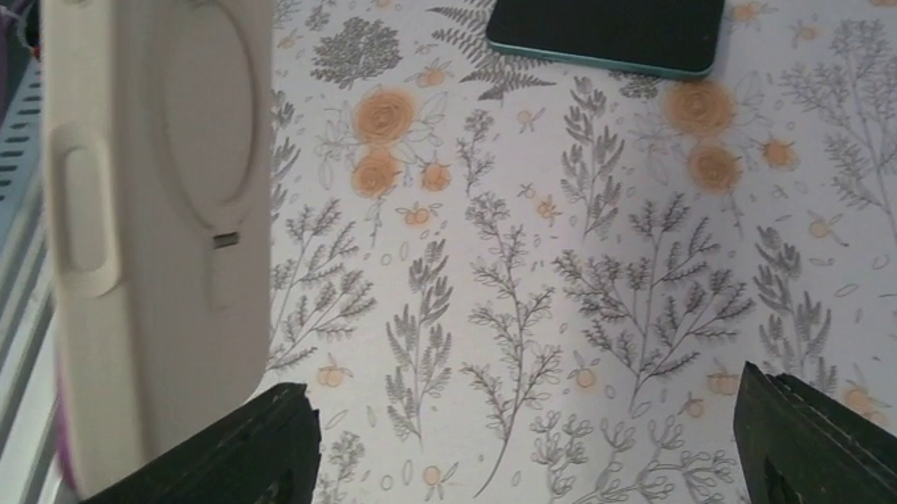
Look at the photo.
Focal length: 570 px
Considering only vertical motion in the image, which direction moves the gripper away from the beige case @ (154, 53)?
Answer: Down
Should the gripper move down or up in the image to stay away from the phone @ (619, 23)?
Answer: Down
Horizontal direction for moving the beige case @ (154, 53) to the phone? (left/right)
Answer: Right
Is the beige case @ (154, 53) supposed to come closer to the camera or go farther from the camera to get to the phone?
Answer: Farther
